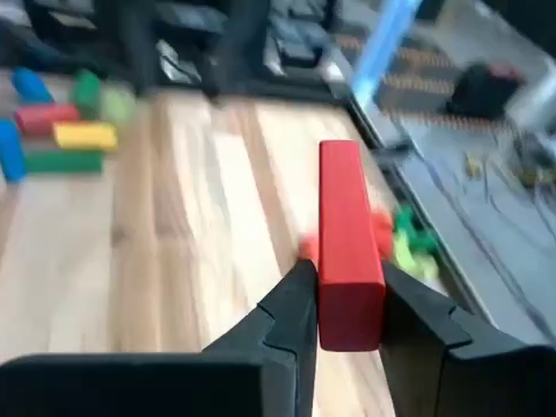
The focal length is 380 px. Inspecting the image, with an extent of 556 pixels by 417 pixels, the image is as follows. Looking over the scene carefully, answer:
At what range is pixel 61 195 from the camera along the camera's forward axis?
425 millimetres

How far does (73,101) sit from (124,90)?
85 millimetres

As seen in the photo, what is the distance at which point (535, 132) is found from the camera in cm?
279.6

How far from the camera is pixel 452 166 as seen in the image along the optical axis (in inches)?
93.11

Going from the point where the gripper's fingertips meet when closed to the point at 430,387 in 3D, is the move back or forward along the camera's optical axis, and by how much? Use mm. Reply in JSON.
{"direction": "back", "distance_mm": 39}

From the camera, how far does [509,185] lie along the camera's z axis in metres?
2.410

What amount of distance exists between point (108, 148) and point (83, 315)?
0.732 feet

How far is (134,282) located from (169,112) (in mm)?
287

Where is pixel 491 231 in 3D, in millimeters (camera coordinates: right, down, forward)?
(1194, 126, 2011)

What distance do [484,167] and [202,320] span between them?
2.605 metres

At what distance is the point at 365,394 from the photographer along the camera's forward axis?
362 millimetres

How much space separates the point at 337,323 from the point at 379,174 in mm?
552

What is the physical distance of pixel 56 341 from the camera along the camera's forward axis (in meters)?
0.327

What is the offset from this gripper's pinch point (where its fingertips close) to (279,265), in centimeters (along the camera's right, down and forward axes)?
(-1.6, 4.7, 33.1)

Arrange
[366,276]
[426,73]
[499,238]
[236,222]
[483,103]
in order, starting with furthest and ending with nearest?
[426,73]
[483,103]
[499,238]
[236,222]
[366,276]

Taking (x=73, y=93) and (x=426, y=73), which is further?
(x=426, y=73)

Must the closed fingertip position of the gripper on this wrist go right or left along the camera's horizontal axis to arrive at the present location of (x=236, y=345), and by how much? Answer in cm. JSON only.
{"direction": "left", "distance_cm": 2.6}

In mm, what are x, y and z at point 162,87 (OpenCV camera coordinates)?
(-179, -190, 609)

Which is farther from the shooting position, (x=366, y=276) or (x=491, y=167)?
(x=491, y=167)

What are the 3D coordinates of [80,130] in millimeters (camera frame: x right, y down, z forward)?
(-226, -90, 452)

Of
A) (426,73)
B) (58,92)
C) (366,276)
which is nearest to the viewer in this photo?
(366,276)

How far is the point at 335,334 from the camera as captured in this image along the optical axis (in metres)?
0.092

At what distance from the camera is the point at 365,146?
0.660m

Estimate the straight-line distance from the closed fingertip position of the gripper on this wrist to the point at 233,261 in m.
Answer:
0.329

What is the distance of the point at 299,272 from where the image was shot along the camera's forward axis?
0.311 ft

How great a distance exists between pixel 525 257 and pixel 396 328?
228.5 cm

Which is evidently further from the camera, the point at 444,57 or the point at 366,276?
the point at 444,57
